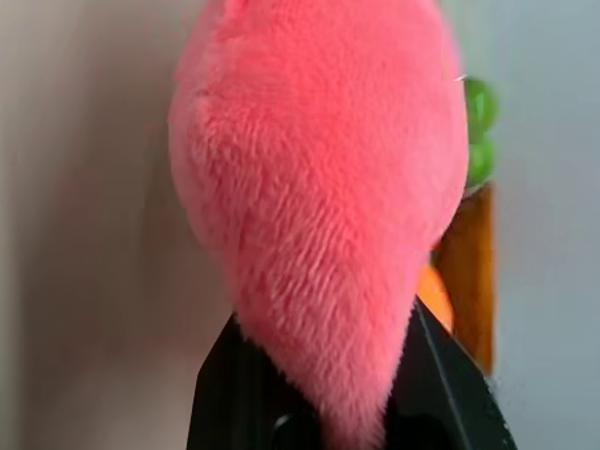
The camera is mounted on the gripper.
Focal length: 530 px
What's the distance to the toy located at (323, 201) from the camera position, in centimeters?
5.9 cm.

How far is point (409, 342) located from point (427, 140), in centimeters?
2.7 cm.

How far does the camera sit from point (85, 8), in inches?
4.0 in.

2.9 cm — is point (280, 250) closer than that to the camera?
No.

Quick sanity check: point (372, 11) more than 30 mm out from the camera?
Yes.

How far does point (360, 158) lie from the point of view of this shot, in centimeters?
6.3 cm.

